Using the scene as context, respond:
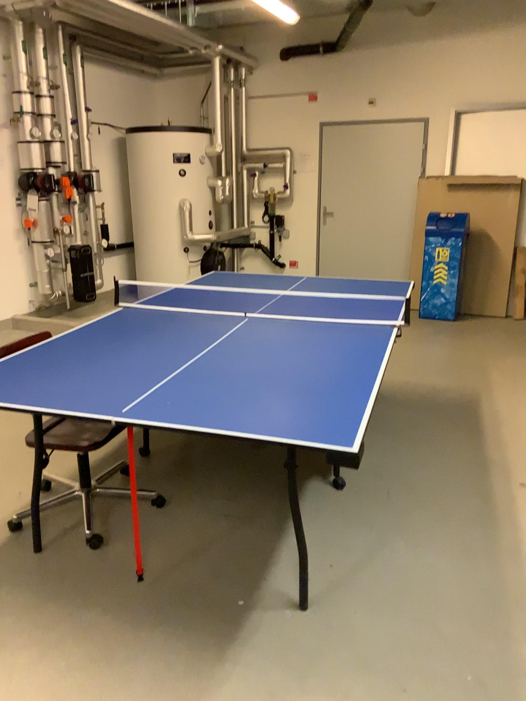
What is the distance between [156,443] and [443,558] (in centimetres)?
167

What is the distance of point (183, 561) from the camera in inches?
90.3

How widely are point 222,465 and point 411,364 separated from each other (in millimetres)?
2121

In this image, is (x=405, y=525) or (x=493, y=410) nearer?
(x=405, y=525)

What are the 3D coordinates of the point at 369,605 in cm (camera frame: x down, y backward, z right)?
(93, -206, 38)

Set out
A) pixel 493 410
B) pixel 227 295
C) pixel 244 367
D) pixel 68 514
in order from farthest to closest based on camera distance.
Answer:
pixel 493 410 → pixel 227 295 → pixel 68 514 → pixel 244 367

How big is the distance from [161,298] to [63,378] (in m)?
1.12

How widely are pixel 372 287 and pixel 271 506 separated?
1.45 m

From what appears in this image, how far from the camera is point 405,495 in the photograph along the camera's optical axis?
2.75 meters

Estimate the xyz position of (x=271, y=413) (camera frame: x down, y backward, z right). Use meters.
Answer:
(0.22, -1.81, 0.03)

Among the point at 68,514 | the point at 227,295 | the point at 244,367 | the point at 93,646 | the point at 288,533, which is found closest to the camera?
the point at 93,646

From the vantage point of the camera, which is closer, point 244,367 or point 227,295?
point 244,367

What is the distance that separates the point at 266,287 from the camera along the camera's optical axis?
10.1 feet

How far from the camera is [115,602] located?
2080 millimetres

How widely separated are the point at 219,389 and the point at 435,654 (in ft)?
3.59

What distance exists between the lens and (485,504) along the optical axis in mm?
2678

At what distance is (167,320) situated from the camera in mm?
2914

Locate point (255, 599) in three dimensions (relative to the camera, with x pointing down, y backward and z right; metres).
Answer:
(0.92, -2.09, -0.03)

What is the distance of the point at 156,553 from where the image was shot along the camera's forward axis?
92.2 inches

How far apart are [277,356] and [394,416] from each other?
5.00ft

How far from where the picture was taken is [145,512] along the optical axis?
2600 millimetres

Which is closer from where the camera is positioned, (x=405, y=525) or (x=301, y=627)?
(x=301, y=627)

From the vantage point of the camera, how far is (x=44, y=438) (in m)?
2.48
